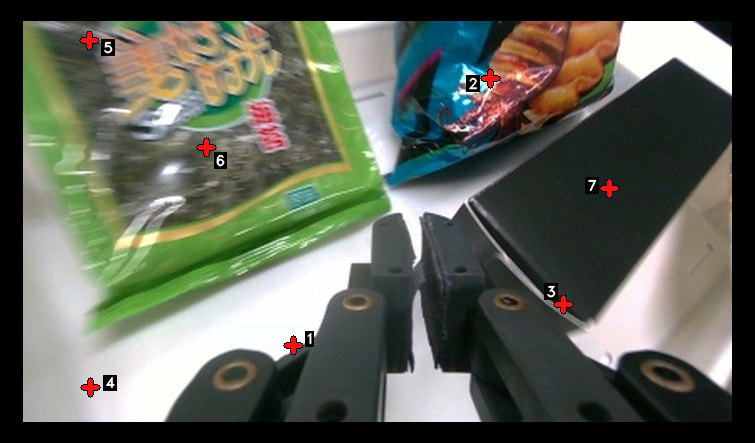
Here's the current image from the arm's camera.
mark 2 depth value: 15.2 centimetres
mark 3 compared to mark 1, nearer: mark 3
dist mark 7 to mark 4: 17.9 centimetres
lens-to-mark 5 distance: 11.2 centimetres
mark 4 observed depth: 10.9 centimetres
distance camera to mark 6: 12.7 centimetres
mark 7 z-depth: 12.6 centimetres
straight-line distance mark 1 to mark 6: 7.7 centimetres
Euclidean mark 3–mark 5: 16.2 centimetres
